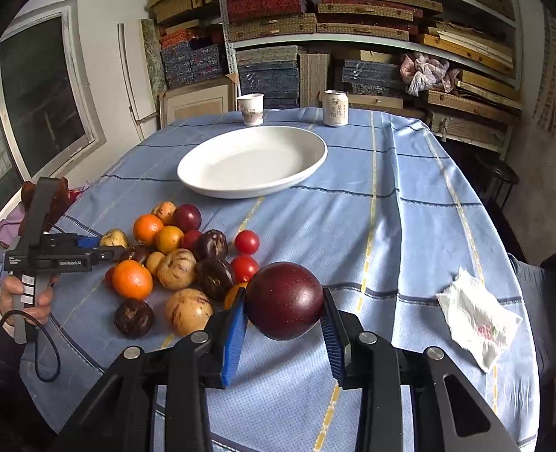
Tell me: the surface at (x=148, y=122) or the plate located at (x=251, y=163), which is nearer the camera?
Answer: The plate located at (x=251, y=163).
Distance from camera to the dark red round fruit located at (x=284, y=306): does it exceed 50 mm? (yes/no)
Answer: Yes.
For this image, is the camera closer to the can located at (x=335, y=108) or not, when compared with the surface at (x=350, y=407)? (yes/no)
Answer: No.
